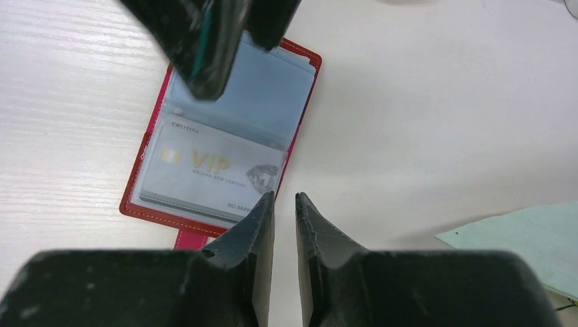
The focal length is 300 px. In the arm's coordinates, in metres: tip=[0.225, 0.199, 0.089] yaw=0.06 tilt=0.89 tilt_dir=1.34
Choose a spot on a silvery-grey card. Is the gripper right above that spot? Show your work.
Silvery-grey card: at (209, 173)
Where the gripper would land: (253, 182)
Gap right in the image ~ -0.032 m
Gap up in the image ~ 0.008 m
Image right, in the arm's axes = (cos(yaw), sin(yaw)) = (cos(0.06), sin(0.06)) = (0.998, 0.060)
Image up, in the arm's axes = (-sin(yaw), cos(yaw)) = (-0.060, 0.998)
Move = gap right * image right + gap up * image up = -0.032 * (0.998, 0.060) + 0.008 * (-0.060, 0.998) = (-0.032, 0.006) m
New position = tip + move = (0.225, 0.199) + (-0.032, 0.006) = (0.193, 0.205) m
Distance to move = sqrt((-0.032)**2 + 0.006**2) = 0.033 m
Lined up (within 0.02 m)? 0.033 >= 0.02, so no
